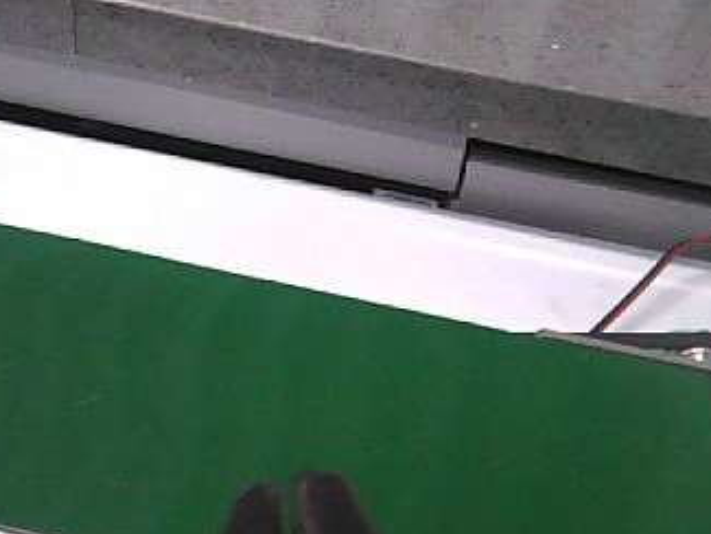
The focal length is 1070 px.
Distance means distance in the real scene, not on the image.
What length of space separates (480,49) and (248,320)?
245 mm

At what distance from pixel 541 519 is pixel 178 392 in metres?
0.13

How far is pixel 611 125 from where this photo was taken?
0.57m

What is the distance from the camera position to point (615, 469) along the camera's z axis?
1.269ft

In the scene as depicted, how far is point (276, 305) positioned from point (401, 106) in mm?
193

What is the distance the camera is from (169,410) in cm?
37.8

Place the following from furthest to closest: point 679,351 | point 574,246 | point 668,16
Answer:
point 668,16, point 574,246, point 679,351

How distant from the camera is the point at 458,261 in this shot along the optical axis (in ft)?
1.95

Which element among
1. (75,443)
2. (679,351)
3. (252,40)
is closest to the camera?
(75,443)

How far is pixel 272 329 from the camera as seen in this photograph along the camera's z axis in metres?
0.42

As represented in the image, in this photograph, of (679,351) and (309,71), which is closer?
(679,351)

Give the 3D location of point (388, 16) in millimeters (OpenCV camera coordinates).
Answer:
(18, -141, 611)

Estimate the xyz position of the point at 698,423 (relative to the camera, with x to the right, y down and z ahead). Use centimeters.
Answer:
(12.7, 5.8, 41.1)

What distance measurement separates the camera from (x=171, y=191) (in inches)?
24.04

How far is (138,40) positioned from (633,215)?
292 mm

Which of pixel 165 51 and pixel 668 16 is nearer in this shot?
pixel 165 51

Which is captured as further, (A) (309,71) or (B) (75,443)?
(A) (309,71)

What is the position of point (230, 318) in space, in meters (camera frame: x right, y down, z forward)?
(-0.049, 0.020, 0.423)

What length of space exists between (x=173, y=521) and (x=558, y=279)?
0.31 metres

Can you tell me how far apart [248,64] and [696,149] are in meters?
0.24

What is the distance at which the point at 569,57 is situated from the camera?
1.956 feet

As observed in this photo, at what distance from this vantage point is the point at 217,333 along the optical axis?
415 mm

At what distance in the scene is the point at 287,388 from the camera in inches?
15.60
